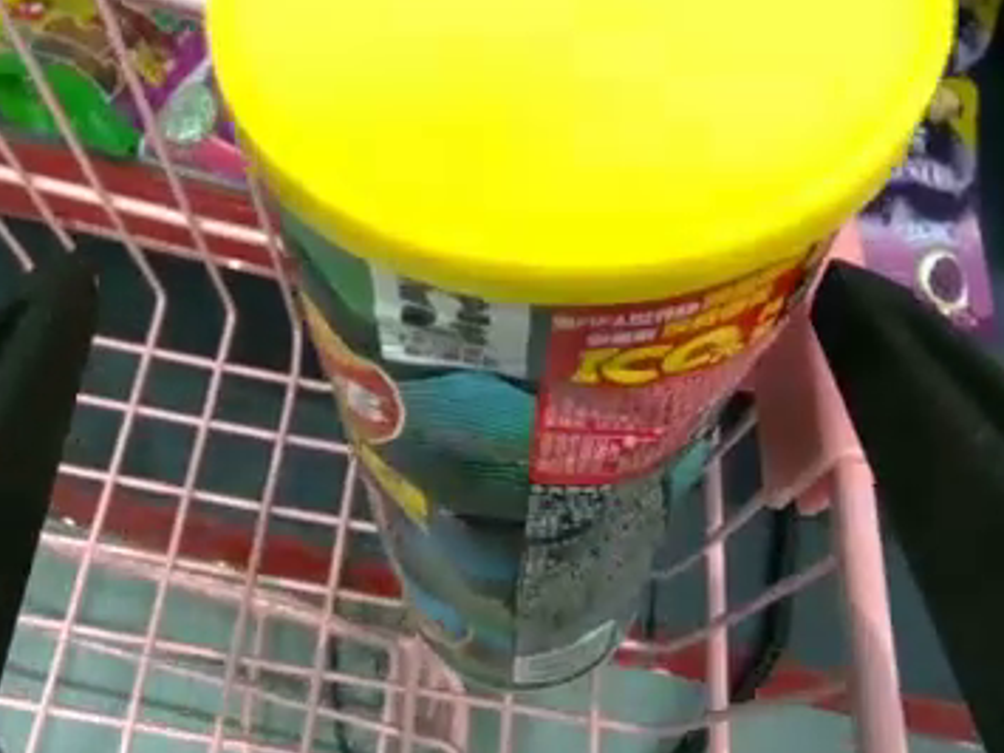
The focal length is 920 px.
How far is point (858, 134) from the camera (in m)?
0.076
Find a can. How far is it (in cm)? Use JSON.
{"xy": [578, 100], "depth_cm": 8.1}
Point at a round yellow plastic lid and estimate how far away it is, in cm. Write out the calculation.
Location: (584, 12)
Edges: (213, 53), (946, 53)
Size in pixels = 946 - 213 = 733 px
True size ≈ 6.7 cm
Distance = focal length · true size / size in pixels = 920 · 6.7 / 733 = 8.4 cm
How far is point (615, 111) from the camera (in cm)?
8.0
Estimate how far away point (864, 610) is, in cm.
15.3
